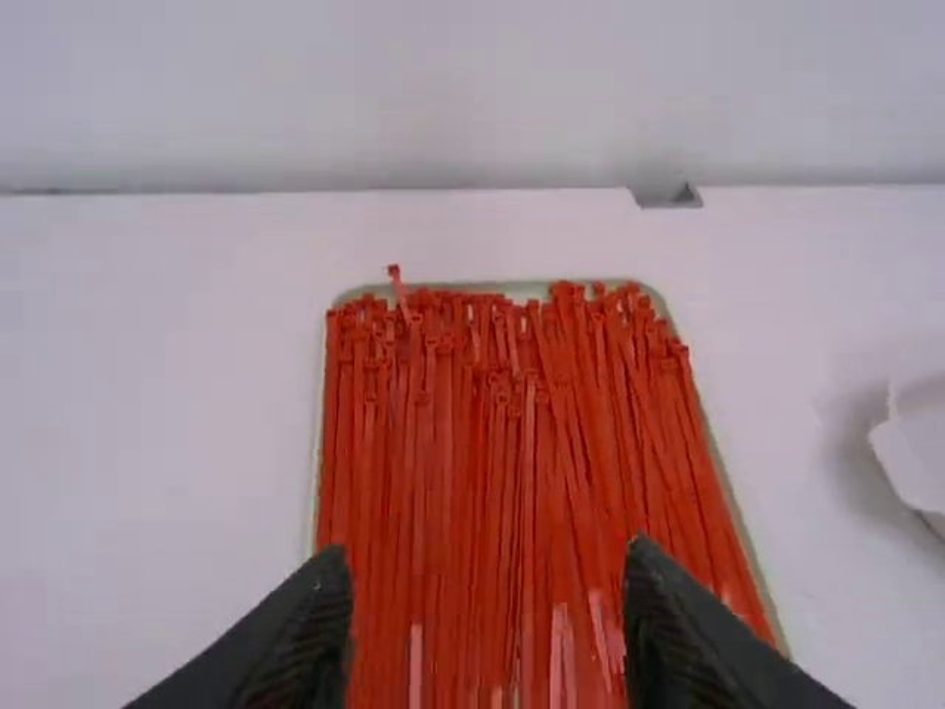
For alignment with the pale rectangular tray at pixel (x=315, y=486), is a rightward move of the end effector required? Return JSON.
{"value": false}

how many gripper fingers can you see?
two

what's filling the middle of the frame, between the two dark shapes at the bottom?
a pile of red cable ties

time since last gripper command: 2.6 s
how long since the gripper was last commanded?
2.6 s

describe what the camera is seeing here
A shallow pale tray full of red zip ties sits on a white surface, with two dark gripper fingers at the bottom and part of a white object at the right edge.

